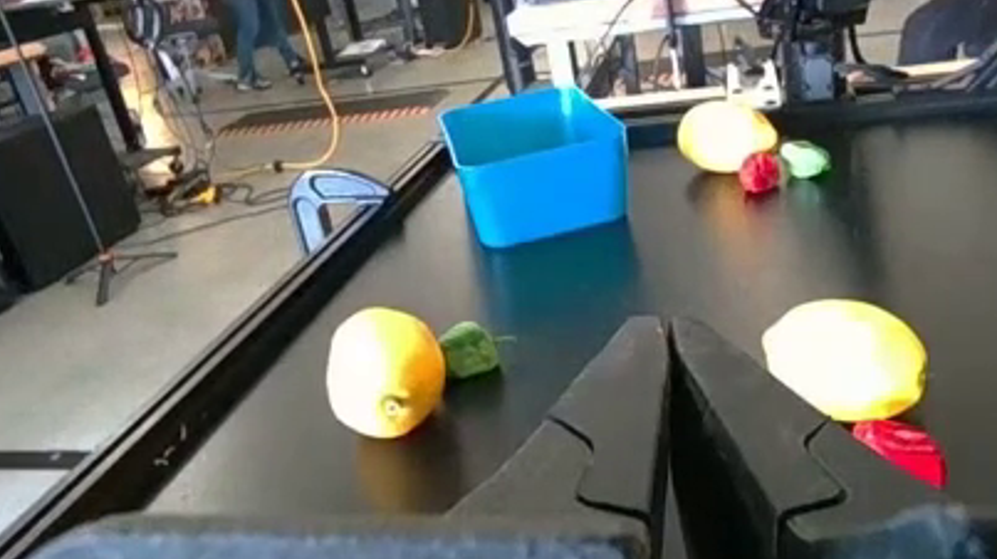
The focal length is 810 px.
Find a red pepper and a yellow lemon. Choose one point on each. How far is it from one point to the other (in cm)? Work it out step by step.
Red pepper: pixel (916, 448), depth ≈ 29.0 cm
Yellow lemon: pixel (387, 362), depth ≈ 36.3 cm
Offset in the image plane ≈ 21.2 cm
Depth offset = 36.3 - 29.0 = 7.3 cm
Total distance = √(offset in the image plane² + depth offset²) = √(21.2² + 7.3²) = 22.4 cm
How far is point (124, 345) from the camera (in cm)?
238.4
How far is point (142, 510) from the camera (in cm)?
36.0
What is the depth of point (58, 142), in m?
3.038
